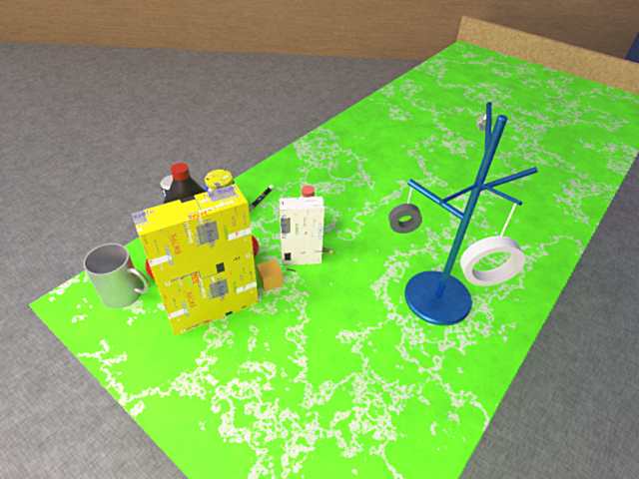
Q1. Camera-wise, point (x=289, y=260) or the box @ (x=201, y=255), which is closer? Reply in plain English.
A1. When point (x=289, y=260) and the box @ (x=201, y=255) are compared by distance to the camera, the closer is the box @ (x=201, y=255).

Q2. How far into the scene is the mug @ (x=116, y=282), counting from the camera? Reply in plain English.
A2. The mug @ (x=116, y=282) sits 890 millimeters from the camera.

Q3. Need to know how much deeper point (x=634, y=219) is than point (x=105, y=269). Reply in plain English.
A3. From the viewpoint, point (x=634, y=219) is farther than point (x=105, y=269) by approximately 1330 millimeters.

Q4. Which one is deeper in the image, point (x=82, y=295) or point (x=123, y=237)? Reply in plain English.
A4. Between point (x=123, y=237) and point (x=82, y=295), the greater distance from the camera belongs to point (x=123, y=237).

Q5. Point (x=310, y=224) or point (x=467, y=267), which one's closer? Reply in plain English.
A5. Weighing point (x=467, y=267) against point (x=310, y=224) for camera distance, the nearer is point (x=467, y=267).

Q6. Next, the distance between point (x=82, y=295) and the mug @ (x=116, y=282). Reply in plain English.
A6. The actual distance between point (x=82, y=295) and the mug @ (x=116, y=282) is close to 133 millimeters.

